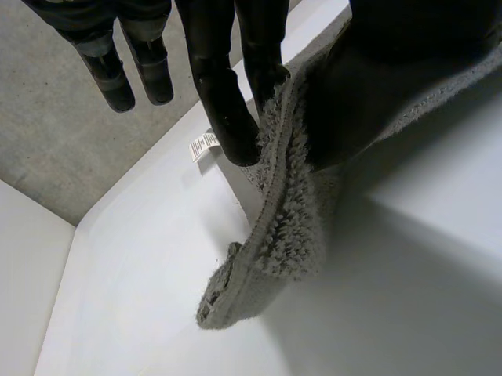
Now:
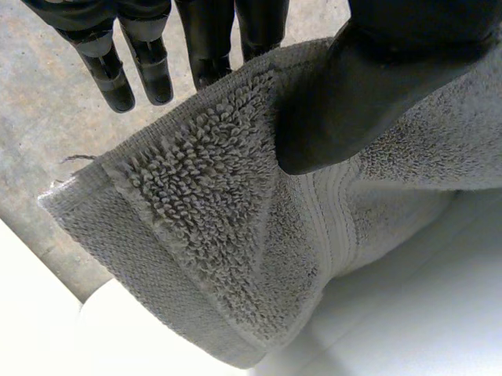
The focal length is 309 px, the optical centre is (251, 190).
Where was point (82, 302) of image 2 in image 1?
[75, 226]
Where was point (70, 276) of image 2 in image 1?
[55, 202]
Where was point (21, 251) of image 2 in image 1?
out of view
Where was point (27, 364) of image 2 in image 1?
[18, 283]
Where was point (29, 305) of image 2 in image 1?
[9, 230]
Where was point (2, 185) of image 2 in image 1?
out of view
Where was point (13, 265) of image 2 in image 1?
out of view
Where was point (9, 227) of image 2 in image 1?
out of view
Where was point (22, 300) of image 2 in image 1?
out of view
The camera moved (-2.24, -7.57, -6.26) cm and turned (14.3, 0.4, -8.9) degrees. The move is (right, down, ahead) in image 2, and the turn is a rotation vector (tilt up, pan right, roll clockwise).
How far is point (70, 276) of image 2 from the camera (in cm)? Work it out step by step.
In image 1: (55, 202)
Lens distortion: small
Corrected for the turn = (55, 202) rotated by (-14.3, -0.4, 8.9) degrees = (41, 249)
Shift in x = 41 - 70 = -29 px
Pixels from centre = 41 - 251 = -210 px
Depth = (focal length × move right - pixels from centre × move ahead) / shift = (309 × (-2.24) - (-210) × (-6.26)) / (-29) = (-692.16 - 1314.6) / (-29) = -2006.76 / (-29) = 69.2 cm
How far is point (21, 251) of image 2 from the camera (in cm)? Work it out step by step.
In image 1: out of view, so can't triangulate
Depth by eye ≈ 61.2 cm
